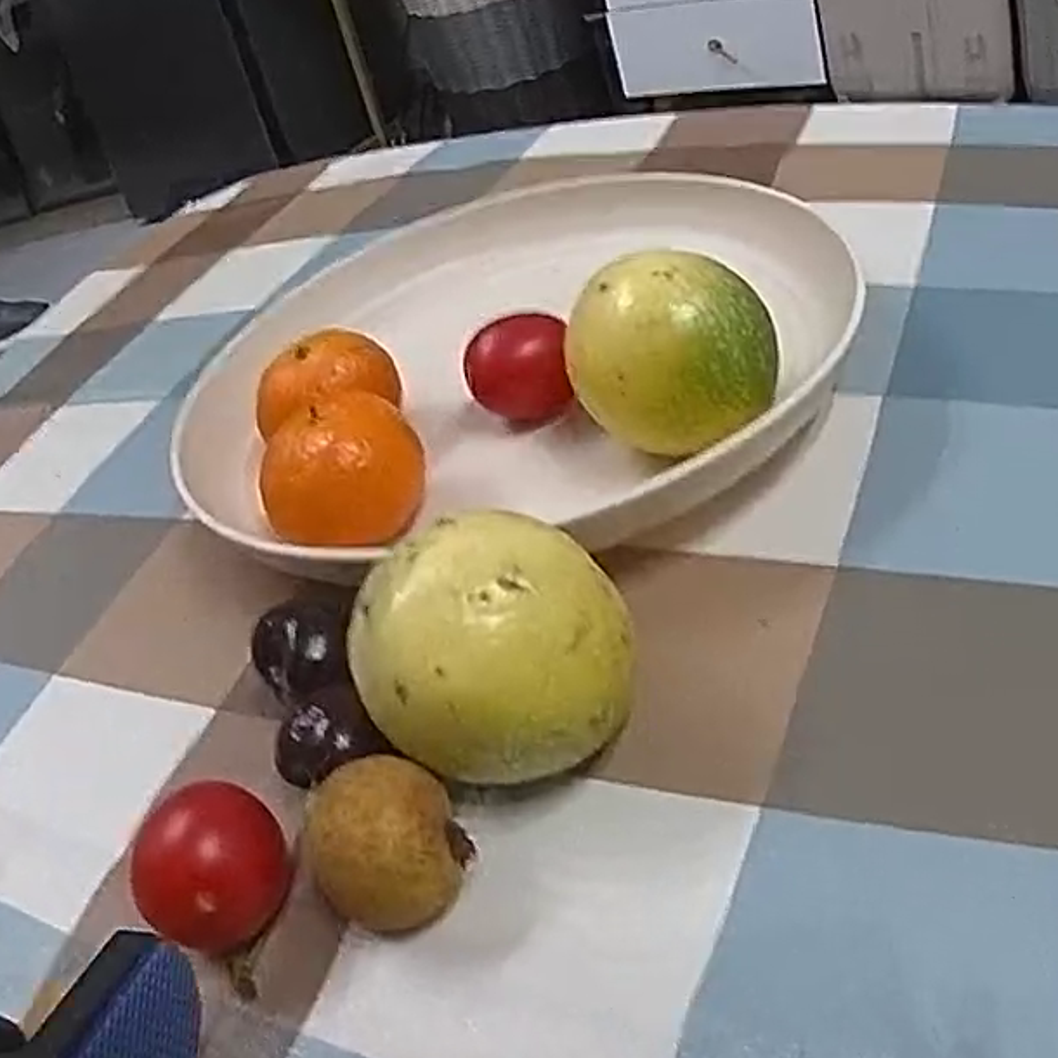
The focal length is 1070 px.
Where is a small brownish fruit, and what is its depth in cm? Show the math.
Position in the image: (380, 843)
Edges: (348, 766), (422, 926)
Apparent span = √((422 − 348)² + (926 − 766)²) = 176 px
Actual span ≈ 3.0 cm
Depth = focal length × actual span / apparent span = 1070 × 3.0 / 176 = 18.2 cm
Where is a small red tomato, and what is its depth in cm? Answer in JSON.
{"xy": [207, 875], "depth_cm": 17.0}
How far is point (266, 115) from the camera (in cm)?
185.5
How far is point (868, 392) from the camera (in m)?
0.270
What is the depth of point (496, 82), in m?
1.708
